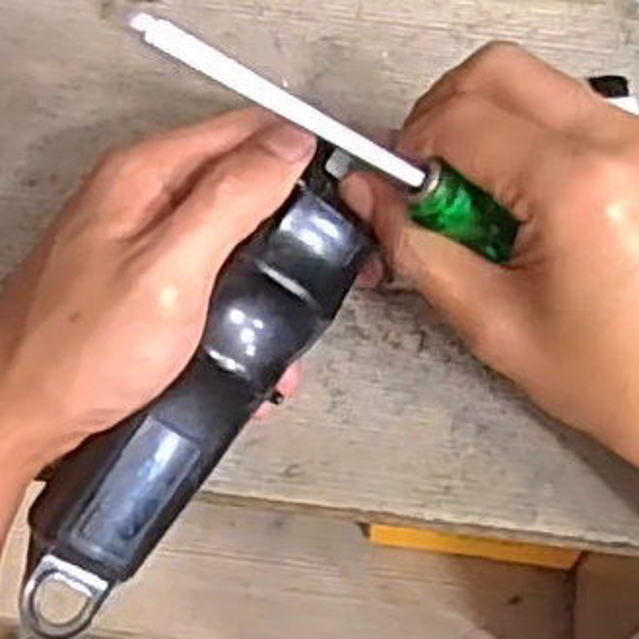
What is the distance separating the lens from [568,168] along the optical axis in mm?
281

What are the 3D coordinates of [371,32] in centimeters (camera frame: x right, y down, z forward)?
(2.2, -11.9, 45.6)

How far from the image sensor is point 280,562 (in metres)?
0.65

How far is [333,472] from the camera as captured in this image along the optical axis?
1.230 ft

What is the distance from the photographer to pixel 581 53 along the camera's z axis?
1.474 feet

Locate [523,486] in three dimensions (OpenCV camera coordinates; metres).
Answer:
(0.068, 0.055, 0.370)

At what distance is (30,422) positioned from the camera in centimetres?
32.8

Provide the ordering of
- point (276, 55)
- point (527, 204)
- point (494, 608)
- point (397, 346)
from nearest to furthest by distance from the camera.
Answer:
point (527, 204) < point (397, 346) < point (276, 55) < point (494, 608)

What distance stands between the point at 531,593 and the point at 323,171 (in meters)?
0.36

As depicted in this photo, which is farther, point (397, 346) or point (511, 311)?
point (397, 346)

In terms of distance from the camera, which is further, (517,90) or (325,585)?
(325,585)

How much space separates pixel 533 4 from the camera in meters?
0.46

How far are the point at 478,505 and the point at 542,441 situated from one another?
3.2 cm

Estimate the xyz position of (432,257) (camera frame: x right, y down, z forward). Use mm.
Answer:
(33, -18, 323)

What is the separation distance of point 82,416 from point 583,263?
0.484 ft

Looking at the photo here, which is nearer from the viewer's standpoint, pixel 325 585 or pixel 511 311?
pixel 511 311

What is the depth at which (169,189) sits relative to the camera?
339mm

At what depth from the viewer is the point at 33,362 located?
325 mm

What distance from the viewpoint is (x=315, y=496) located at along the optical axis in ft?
1.22

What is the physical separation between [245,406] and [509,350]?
0.09 metres

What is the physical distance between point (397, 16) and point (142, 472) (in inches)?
8.81

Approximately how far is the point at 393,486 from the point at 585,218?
0.13 metres

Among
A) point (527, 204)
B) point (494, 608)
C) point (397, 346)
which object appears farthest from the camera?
point (494, 608)
